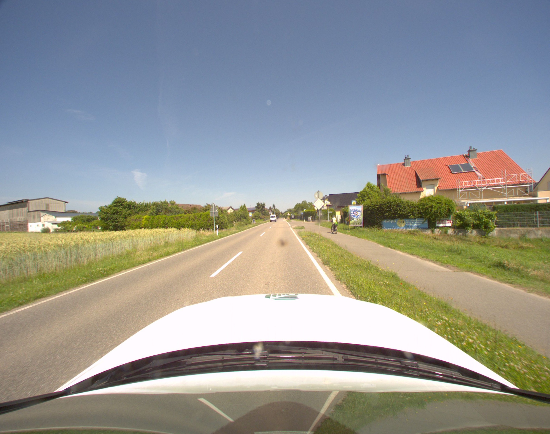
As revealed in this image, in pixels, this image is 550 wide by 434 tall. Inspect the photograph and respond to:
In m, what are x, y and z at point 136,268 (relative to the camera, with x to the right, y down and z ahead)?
(-4.81, 1.76, 6.95)

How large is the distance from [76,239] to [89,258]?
2.78 ft

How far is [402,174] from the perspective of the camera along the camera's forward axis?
30.8m

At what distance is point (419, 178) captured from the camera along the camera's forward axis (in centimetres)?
2899

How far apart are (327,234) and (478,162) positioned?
2540 cm

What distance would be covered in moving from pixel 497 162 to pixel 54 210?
119 m

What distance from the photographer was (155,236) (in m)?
13.0

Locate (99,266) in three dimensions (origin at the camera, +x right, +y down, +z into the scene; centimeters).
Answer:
(-586, 164, 671)

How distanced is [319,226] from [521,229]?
1995cm

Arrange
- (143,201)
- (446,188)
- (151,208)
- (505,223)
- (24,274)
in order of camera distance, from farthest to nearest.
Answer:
(143,201)
(151,208)
(446,188)
(505,223)
(24,274)

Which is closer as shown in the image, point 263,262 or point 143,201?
point 263,262

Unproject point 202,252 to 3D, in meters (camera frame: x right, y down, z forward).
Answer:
(-3.68, 1.75, 9.96)

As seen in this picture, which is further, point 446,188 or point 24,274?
point 446,188

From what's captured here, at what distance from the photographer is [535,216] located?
659 inches

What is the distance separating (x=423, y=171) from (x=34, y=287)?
121 feet

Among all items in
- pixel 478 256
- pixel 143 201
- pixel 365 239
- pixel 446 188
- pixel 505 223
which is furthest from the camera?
pixel 143 201

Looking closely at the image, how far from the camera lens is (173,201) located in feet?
133

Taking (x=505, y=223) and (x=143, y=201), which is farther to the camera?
(x=143, y=201)

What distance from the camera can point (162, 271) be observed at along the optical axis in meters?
6.34

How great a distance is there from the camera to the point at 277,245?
1126cm

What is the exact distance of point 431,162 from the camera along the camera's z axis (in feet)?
101

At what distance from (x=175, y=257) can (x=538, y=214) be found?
26.7 m

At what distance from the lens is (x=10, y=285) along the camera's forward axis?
16.9 feet
